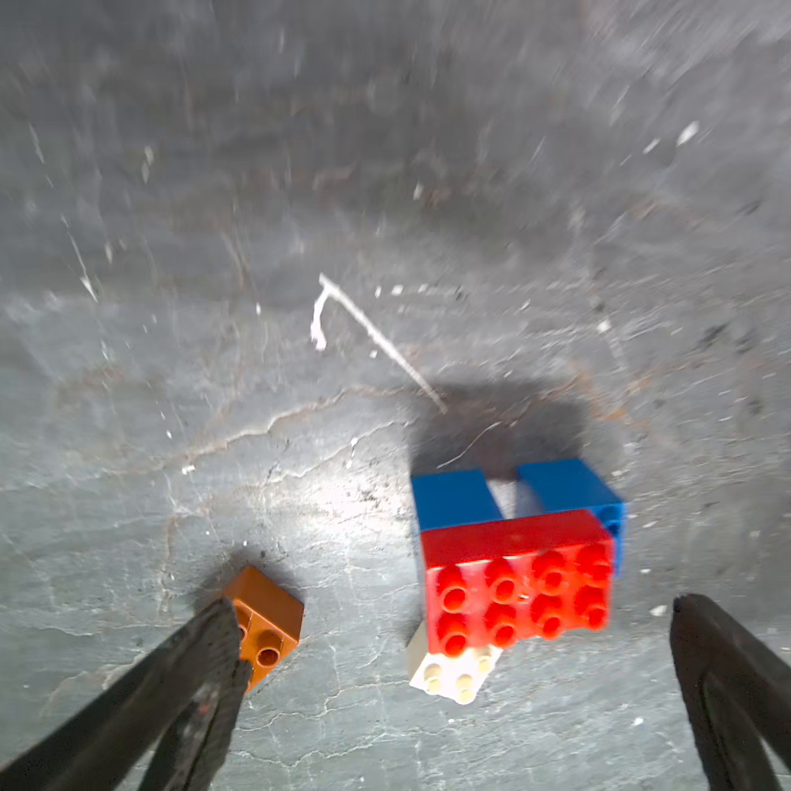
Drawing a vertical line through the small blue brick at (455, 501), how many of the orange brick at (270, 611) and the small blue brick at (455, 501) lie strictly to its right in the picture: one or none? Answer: None
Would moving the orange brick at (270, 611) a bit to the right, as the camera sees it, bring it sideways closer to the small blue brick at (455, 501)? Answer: Yes
